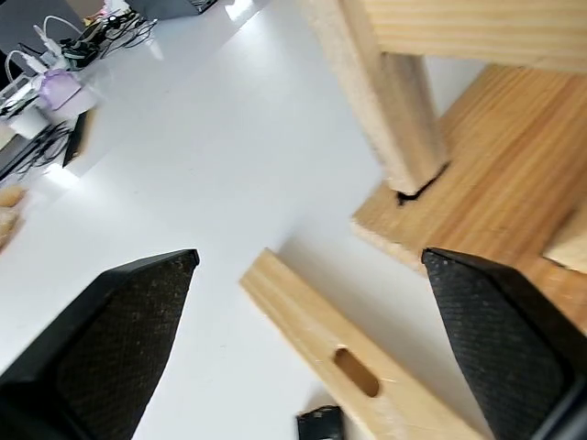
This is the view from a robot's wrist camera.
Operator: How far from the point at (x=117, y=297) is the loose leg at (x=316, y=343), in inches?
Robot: approximately 5.1 in
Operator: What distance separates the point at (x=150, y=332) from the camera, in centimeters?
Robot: approximately 7.2 cm
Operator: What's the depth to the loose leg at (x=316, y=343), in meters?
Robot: approximately 0.169 m
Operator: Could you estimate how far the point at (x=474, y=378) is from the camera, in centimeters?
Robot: approximately 7.2 cm
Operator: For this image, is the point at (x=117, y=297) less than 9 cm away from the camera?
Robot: yes
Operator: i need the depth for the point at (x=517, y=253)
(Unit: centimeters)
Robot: approximately 14.9 cm
